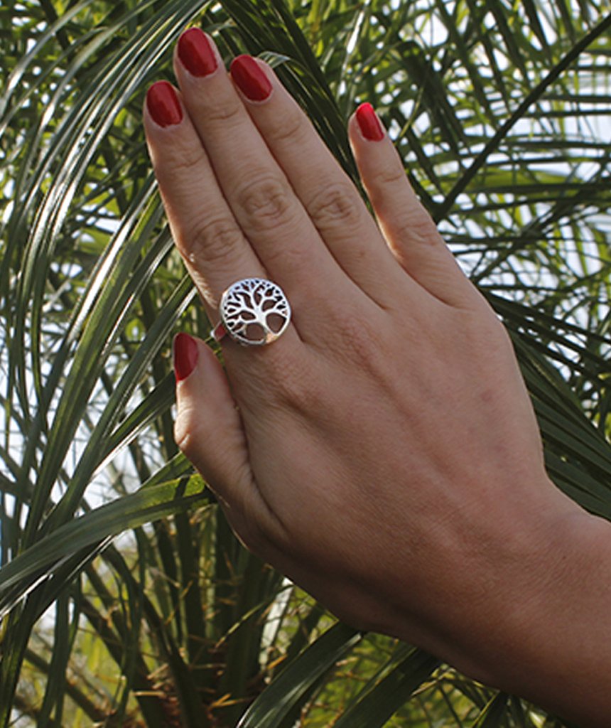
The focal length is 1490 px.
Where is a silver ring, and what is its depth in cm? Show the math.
Position in the image: (253, 312)
Edge pixels: (212, 331), (287, 301)
Apparent span = √((287 − 212)² + (331 − 301)²) = 81 px
Actual span ≈ 2.1 cm
Distance from the camera = focal length × actual span ÷ apparent span = 1490 × 2.1 ÷ 81 = 38.6 cm
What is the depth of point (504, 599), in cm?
36.8
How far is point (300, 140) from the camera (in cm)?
41.1
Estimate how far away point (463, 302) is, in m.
0.401
